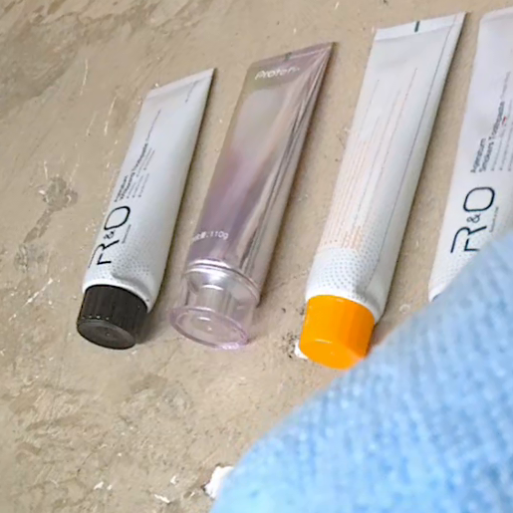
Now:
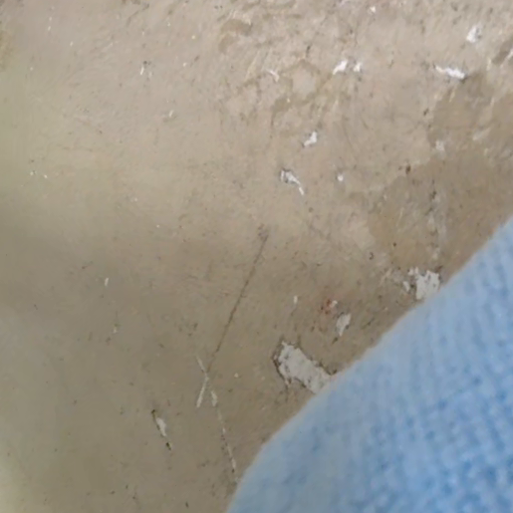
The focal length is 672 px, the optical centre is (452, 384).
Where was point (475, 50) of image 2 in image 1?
[175, 488]
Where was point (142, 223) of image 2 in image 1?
out of view
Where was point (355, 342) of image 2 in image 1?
out of view
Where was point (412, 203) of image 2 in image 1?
out of view
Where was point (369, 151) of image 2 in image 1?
out of view
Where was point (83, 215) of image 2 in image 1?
out of view
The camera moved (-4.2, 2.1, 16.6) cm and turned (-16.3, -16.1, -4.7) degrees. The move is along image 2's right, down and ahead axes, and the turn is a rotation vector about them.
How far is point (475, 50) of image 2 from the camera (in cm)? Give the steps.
Match in image 1: (175, 488)
Lens distortion: small, but non-square pixels can throw off triangulation
Estimated depth ≈ 16.1 cm
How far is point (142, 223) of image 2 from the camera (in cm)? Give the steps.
Match in image 1: out of view, so can't triangulate
Estimated depth ≈ 24.5 cm
